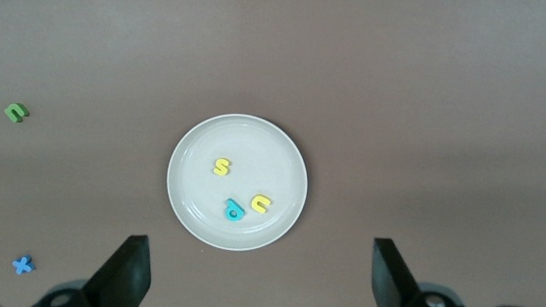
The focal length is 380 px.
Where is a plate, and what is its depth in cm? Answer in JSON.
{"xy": [235, 171], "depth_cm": 54.9}
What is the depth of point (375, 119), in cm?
53.9
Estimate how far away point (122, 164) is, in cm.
56.1
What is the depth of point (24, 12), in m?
0.54
